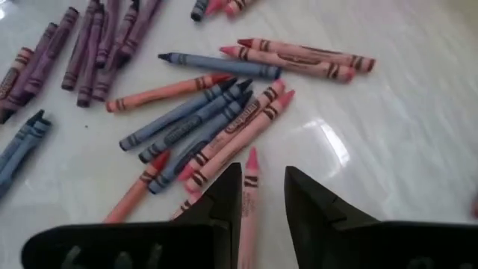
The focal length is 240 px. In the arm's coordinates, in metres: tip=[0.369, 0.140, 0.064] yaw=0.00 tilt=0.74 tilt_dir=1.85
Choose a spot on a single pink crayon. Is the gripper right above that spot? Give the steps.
Single pink crayon: pixel (248, 198)
Spot straight below the gripper: (275, 188)
Error right in the image ≈ -0.015 m
Error up in the image ≈ -0.006 m
Image right, in the arm's axes = (cos(yaw), sin(yaw)) = (cos(0.00), sin(0.00)) = (1.000, 0.000)
Image up, in the arm's axes = (-sin(yaw), cos(yaw)) = (0.000, 1.000)
Move = error right × image right + error up × image up = -0.015 × (1.000, 0.000) + (-0.006) × (0.000, 1.000) = (-0.015, -0.006) m
Goal = tip + move = (0.369, 0.140) + (-0.015, -0.006) = (0.354, 0.134) m
Distance to move = √((-0.015)² + (-0.006)²) = 0.016 m
Lined up (within 0.02 m)? 0.016 < 0.02, so yes
